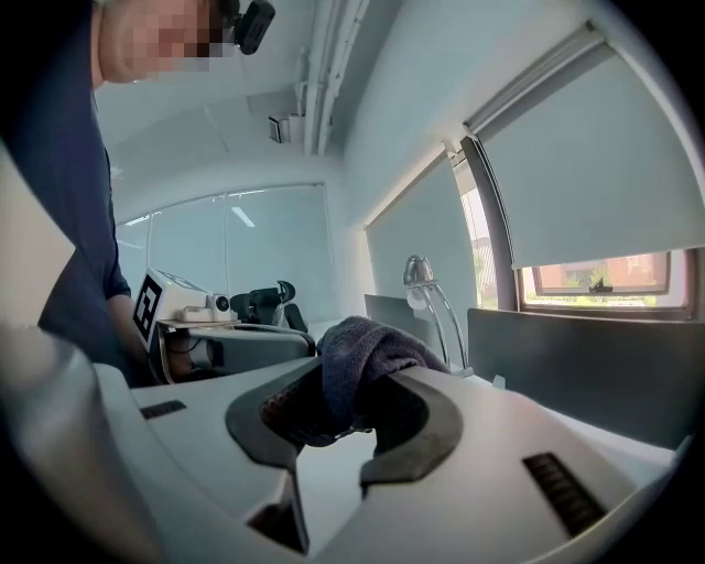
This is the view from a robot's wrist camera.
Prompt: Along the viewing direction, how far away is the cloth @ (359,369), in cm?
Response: 7.9 centimetres

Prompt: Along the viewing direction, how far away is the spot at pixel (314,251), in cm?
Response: 187.0 centimetres

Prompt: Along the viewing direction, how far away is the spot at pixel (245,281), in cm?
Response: 167.0 centimetres

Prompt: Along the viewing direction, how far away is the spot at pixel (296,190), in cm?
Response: 181.7 centimetres

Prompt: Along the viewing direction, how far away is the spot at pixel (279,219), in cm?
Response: 177.3 centimetres

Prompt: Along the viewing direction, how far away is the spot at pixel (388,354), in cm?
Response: 8.9 centimetres

